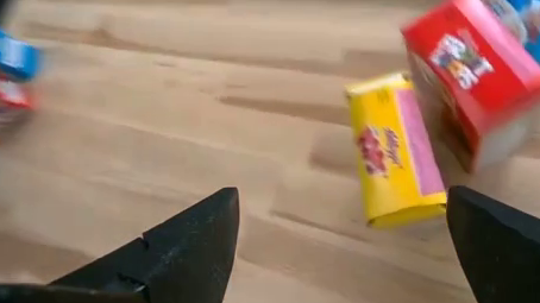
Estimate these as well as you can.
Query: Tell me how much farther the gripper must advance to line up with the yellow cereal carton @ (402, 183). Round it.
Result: The yellow cereal carton @ (402, 183) is 7cm ahead.
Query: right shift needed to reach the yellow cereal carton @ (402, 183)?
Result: yes
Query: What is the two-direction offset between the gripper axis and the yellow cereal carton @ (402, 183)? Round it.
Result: Move 3cm right and 3cm down.
